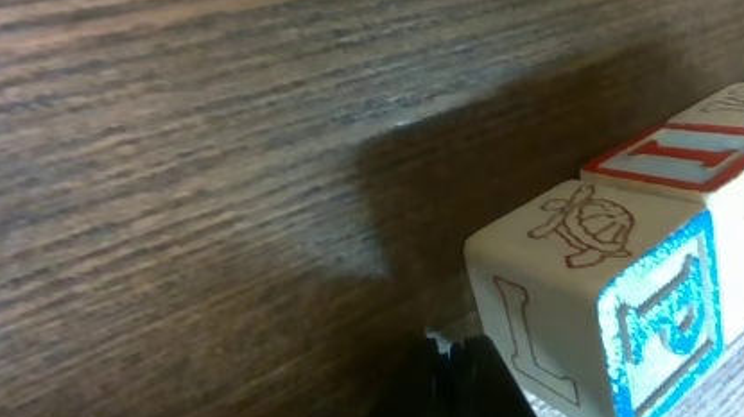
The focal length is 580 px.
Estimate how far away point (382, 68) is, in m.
0.09
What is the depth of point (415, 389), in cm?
7.3
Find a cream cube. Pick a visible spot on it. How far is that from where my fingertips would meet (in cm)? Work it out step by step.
Where the fingertips would meet: pixel (450, 368), depth ≈ 9.5 cm
Cream cube: pixel (592, 265), depth ≈ 8.6 cm
Forward = object depth - fingertip depth = 8.6 - 9.5 = -0.9 cm
Right of the fingertips ≈ 2.1 cm
Down from the fingertips ≈ -1.8 cm
Distance = sqrt(forward^2 + right^2 + down^2) = sqrt((-0.9)^2 + 2.1^2 + (-1.8)^2) = 2.9 cm
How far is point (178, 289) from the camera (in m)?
0.08
